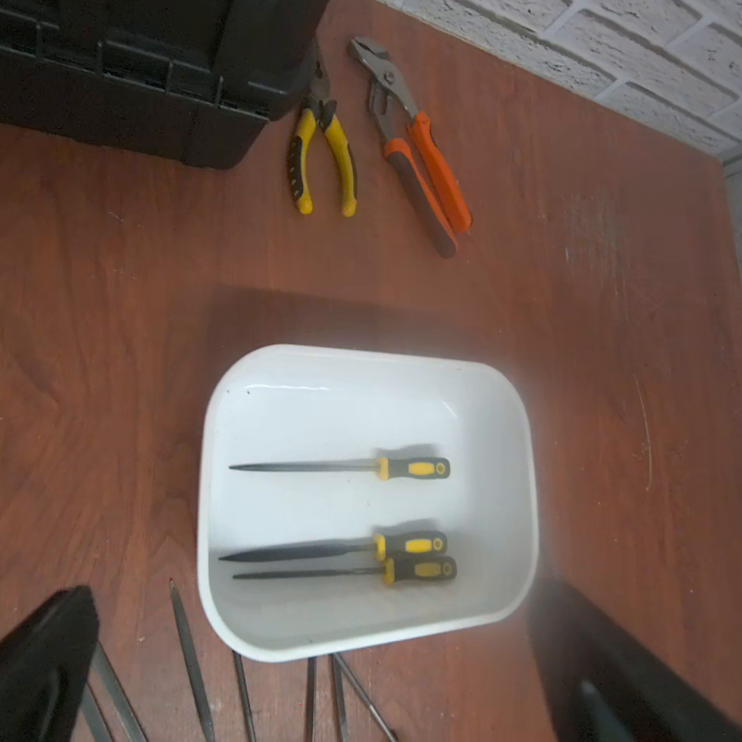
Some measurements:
The horizontal offset in the image from the tool tip to the black toolbox @ column 99, row 21 is ten centimetres left.
The fingertips would draw even with the black toolbox @ column 99, row 21 after a forward move of nineteen centimetres.
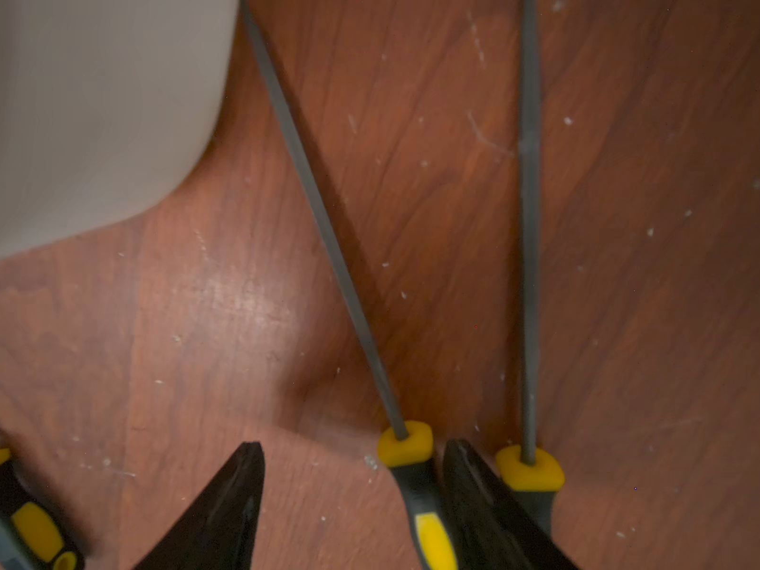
The horizontal offset in the image from the tool tip to the handle @ column 30, row 545 is twelve centimetres left.
